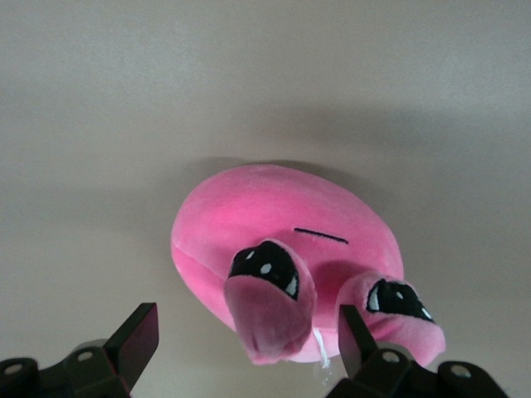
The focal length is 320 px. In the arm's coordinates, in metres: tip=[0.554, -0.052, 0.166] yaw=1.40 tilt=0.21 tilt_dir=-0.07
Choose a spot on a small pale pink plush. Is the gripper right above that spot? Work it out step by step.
Small pale pink plush: at (275, 246)
Going straight down, the gripper lands at: (247, 324)
Offset right in the image ≈ 0.015 m
Offset up in the image ≈ 0.039 m
Image right, in the arm's axes = (cos(yaw), sin(yaw)) = (cos(1.40), sin(1.40)) = (0.170, 0.985)
Image up, in the arm's axes = (-sin(yaw), cos(yaw)) = (-0.985, 0.170)
Move = offset right * image right + offset up * image up = 0.015 * (0.170, 0.985) + 0.039 * (-0.985, 0.170) = (-0.036, 0.021) m
Target = tip + move = (0.554, -0.052) + (-0.036, 0.021) = (0.518, -0.031) m
Distance to move = sqrt((-0.036)^2 + 0.021^2) = 0.042 m
Lined up (within 0.02 m)? 0.042 >= 0.02, so no
